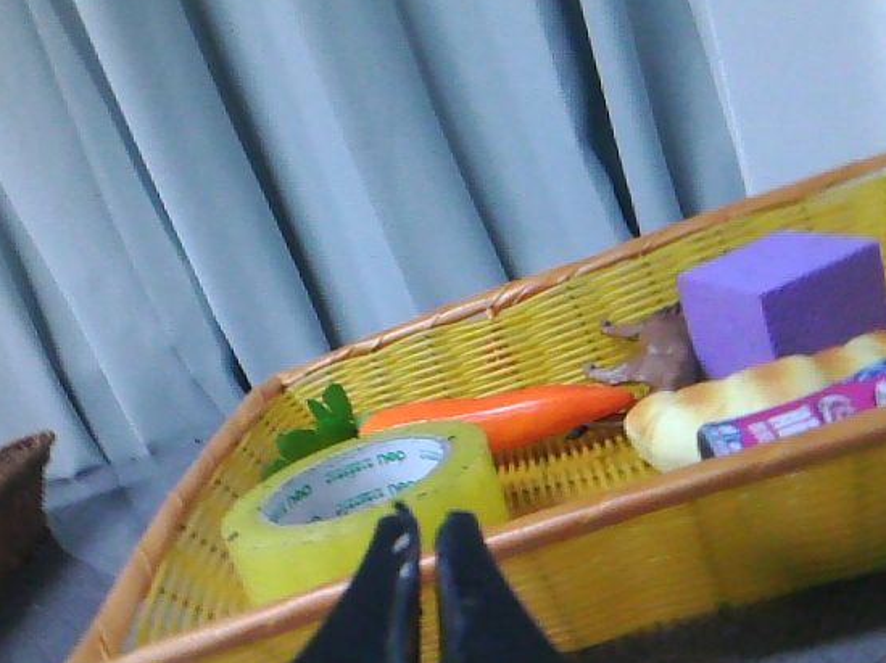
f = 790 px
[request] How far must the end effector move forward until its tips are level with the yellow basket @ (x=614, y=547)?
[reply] About 9 centimetres.
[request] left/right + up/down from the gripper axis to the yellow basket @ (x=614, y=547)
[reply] Right by 6 centimetres; down by 6 centimetres.
